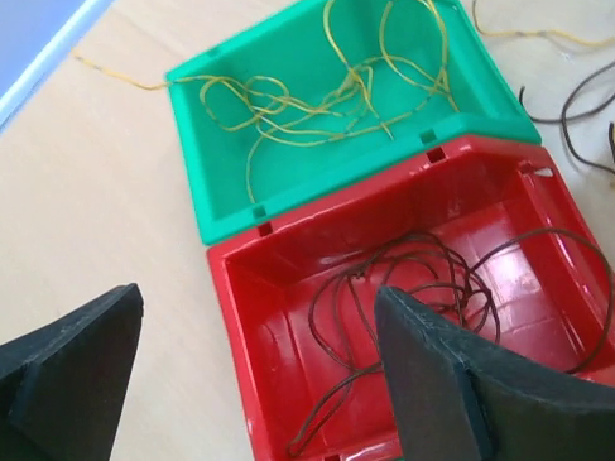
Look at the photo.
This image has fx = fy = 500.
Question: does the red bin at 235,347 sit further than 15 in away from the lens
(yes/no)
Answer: No.

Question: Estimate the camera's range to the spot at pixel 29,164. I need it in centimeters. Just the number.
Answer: 42.9

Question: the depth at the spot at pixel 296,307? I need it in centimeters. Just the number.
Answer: 30.3

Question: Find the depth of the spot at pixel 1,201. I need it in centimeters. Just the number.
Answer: 42.8

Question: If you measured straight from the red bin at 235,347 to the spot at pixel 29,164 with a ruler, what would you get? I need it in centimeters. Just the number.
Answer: 31.5

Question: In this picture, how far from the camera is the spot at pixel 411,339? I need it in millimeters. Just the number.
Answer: 114

